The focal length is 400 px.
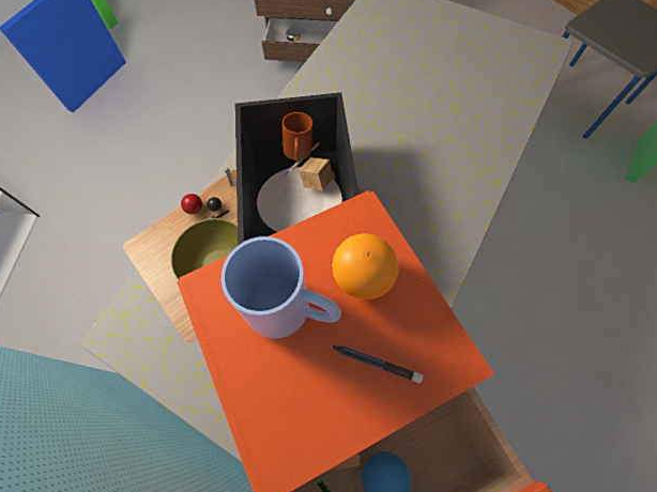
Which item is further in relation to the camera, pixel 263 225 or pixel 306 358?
pixel 263 225

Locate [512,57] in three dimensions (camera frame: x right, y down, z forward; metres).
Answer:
(0.590, -0.613, 1.310)

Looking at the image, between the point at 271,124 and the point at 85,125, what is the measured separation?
1.852 metres

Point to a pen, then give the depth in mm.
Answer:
(379, 364), 406 mm

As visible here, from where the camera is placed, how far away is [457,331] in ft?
1.401

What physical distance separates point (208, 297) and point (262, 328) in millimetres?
94

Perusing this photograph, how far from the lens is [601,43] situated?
188.6 cm

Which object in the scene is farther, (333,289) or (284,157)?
(284,157)

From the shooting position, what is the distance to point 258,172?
113.6cm

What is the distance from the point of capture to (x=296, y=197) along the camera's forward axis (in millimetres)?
1013

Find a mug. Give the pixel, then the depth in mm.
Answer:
(296,139), 948 mm

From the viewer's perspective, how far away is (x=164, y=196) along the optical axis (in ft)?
6.911

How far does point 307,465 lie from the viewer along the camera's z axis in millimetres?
379

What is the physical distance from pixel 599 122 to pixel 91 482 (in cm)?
251.0

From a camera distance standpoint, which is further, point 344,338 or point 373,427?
point 344,338

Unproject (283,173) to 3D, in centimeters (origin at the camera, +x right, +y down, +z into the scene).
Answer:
(-12.0, -18.8, 103.6)

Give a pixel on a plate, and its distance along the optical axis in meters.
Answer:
(293, 200), 1.008 meters

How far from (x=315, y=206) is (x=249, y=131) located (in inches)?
10.63

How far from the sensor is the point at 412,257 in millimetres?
459

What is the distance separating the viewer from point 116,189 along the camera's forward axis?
83.61 inches
